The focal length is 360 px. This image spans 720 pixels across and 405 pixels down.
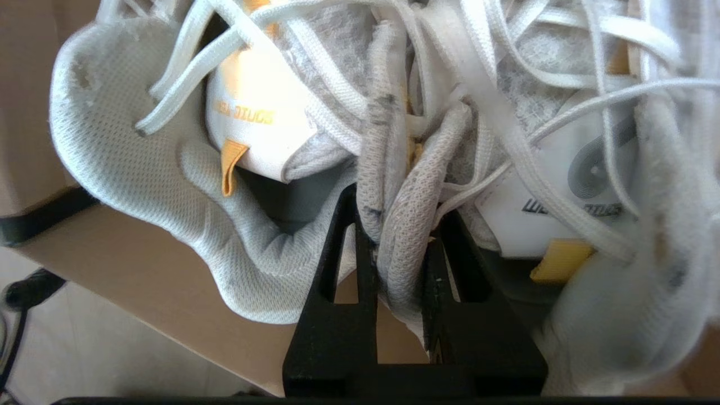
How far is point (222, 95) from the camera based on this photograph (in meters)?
0.14

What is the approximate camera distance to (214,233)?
0.448 ft

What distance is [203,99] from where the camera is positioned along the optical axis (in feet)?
0.47

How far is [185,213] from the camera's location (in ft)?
0.43

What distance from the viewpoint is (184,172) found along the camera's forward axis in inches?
5.25

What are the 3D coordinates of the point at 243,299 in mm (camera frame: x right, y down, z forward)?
(-44, 35, 135)

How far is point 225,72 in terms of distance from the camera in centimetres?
13.4

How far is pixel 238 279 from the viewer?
5.39 inches

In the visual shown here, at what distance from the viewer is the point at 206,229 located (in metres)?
0.14

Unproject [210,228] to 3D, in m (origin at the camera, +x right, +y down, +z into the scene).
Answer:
(-0.057, 0.009, 0.136)

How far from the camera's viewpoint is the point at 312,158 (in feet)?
0.45
